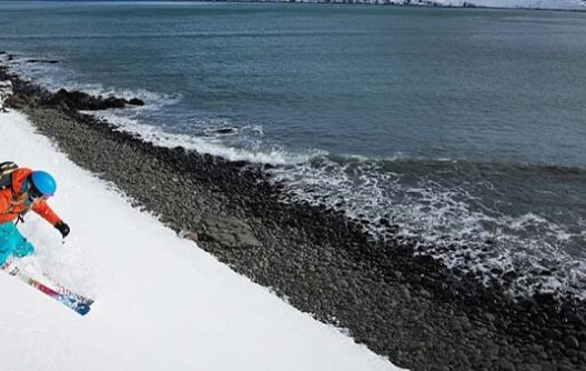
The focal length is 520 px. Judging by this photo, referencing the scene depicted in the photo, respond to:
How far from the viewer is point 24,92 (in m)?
37.7

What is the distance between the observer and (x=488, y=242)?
61.2 ft

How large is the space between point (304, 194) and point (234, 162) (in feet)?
17.4

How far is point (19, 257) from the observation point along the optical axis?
1010cm

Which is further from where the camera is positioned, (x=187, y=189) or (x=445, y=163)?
(x=445, y=163)

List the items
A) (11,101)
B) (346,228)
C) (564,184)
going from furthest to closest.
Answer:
1. (11,101)
2. (564,184)
3. (346,228)

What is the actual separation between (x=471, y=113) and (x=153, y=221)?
26.8 metres

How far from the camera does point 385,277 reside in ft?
53.5

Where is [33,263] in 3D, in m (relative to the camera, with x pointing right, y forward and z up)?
(-5.43, 10.82, -1.63)

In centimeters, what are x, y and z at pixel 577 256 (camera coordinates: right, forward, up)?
(971, 1786, -239)

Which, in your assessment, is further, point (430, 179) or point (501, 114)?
point (501, 114)

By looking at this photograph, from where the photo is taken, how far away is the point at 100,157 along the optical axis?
24.1 m

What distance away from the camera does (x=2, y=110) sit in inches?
1096

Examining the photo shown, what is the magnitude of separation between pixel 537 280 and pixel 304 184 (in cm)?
1051

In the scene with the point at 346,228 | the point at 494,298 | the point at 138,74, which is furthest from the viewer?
the point at 138,74

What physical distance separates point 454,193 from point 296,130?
12.2 m

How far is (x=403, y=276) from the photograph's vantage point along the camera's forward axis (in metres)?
16.5

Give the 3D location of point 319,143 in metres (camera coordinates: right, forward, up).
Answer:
(1.50, 29.65, 2.42)

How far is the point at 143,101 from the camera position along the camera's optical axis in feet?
127

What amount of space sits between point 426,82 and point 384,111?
546 inches

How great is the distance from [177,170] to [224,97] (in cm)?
1844

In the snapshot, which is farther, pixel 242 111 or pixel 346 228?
pixel 242 111

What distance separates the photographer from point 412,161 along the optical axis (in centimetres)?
2693
